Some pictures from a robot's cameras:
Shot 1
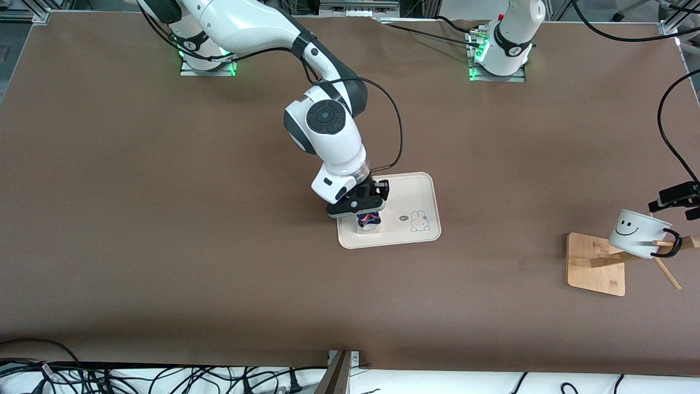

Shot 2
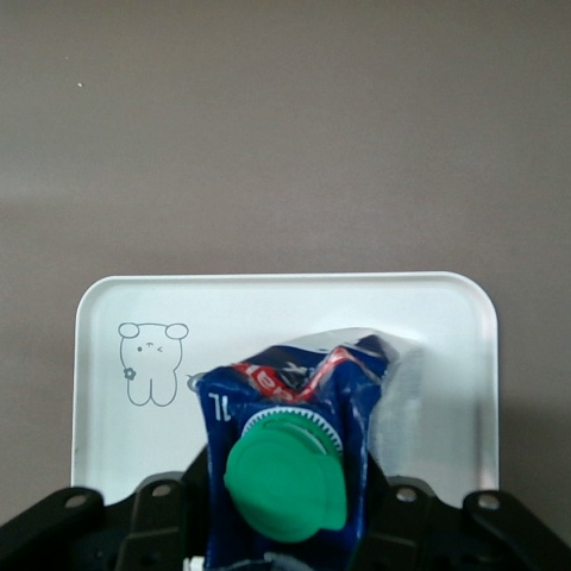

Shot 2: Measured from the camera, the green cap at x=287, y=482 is 12 cm away.
